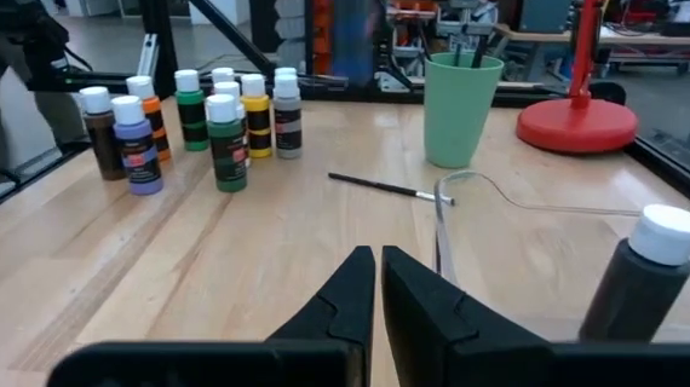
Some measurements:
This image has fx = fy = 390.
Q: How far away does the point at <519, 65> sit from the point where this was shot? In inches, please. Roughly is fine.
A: 98 inches
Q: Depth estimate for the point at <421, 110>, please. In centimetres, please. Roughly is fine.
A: 68 centimetres
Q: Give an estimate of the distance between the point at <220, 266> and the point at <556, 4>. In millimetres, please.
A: 2177 millimetres
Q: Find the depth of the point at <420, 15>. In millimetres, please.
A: 2087 millimetres
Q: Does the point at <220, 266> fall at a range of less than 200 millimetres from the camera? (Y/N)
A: N
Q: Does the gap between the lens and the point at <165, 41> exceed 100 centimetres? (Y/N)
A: N
